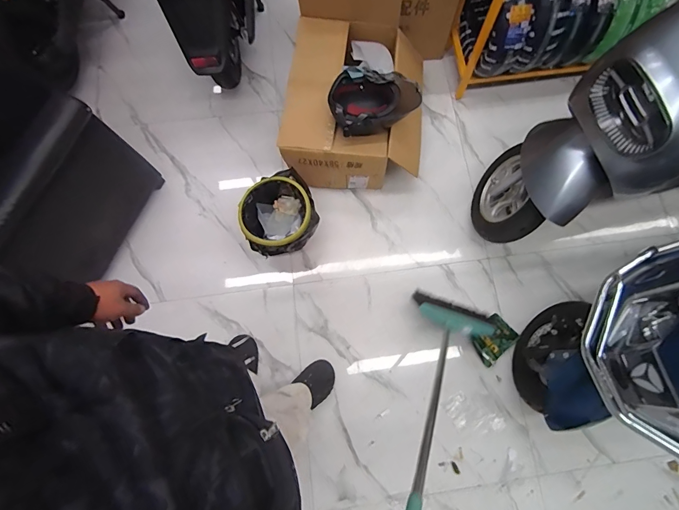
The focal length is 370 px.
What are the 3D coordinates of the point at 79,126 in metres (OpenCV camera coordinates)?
(-0.760, -0.377, 1.119)

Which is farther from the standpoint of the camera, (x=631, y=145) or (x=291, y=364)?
(x=291, y=364)

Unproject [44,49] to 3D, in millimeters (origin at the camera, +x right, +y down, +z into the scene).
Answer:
(-1107, -777, 1438)

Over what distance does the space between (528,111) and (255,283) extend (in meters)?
1.311

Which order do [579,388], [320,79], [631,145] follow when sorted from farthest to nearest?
[320,79] → [579,388] → [631,145]

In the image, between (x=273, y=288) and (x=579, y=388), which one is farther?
(x=273, y=288)

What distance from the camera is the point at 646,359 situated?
0.743 m

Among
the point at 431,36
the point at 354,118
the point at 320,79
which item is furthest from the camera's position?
the point at 431,36

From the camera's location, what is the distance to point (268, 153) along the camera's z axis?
1.588 m

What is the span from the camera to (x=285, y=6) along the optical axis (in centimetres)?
170.8

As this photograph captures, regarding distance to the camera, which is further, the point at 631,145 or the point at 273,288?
the point at 273,288

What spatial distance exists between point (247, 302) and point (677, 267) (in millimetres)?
1310

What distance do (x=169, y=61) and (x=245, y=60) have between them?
315 millimetres

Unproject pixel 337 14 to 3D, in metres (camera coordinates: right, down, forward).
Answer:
(-0.005, -0.899, 1.358)

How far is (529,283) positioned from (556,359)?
395mm

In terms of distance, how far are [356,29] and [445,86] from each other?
1.523ft

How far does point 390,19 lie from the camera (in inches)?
53.40

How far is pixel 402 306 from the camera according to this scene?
1.369 metres

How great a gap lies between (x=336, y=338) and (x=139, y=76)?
139.8cm

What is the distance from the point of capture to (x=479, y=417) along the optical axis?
1307mm

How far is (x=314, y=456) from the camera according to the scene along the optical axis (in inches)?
52.44

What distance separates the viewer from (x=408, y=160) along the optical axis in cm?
134.6

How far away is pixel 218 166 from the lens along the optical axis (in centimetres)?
157.9
